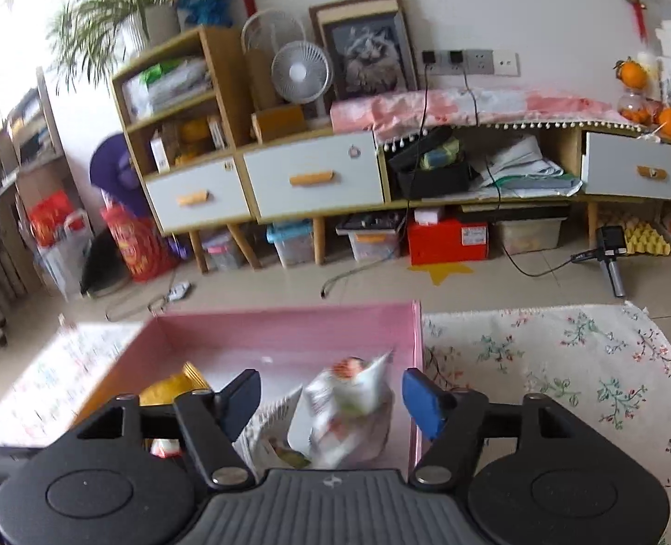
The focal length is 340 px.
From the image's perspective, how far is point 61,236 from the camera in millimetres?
1186

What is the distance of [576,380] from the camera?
19.8 centimetres

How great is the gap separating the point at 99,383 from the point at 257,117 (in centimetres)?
78.3

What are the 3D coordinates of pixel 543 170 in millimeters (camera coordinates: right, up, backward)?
(537, 272, -749)

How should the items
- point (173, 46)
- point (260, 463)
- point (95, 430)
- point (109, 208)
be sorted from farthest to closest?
1. point (109, 208)
2. point (173, 46)
3. point (260, 463)
4. point (95, 430)

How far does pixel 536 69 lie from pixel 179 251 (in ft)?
4.523

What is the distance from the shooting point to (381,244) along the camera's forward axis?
99.4 cm

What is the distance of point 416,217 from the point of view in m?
0.921

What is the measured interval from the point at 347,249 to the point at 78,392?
0.900 metres

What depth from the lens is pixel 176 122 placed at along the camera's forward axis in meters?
1.009

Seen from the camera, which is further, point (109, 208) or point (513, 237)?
point (109, 208)

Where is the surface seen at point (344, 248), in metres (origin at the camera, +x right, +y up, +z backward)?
(0.029, 0.078, -1.101)

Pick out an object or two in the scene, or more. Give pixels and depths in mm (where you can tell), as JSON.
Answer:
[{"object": "floral-cloth table", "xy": [566, 365], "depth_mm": 212}, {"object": "white crinkled nut packet", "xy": [348, 409]}]

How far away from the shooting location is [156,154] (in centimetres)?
95.5

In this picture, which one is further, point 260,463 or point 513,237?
point 513,237

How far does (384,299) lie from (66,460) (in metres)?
0.848

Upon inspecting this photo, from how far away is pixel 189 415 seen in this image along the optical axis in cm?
7.5

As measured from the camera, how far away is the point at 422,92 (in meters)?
0.798
